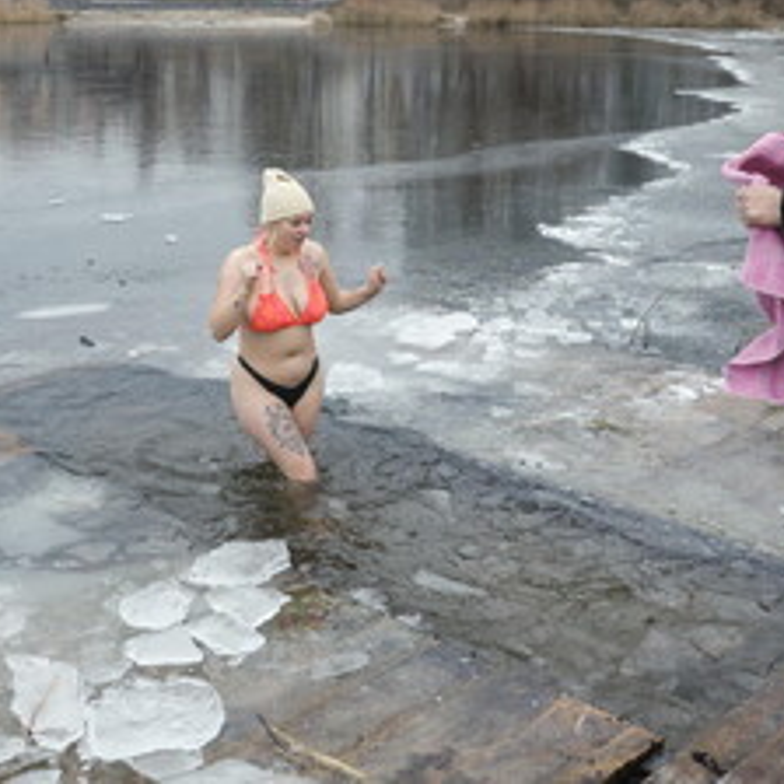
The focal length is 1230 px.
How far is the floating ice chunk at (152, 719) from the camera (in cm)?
302.1
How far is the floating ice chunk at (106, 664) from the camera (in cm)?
332.6
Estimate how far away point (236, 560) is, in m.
3.938
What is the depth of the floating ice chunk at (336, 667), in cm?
327.5
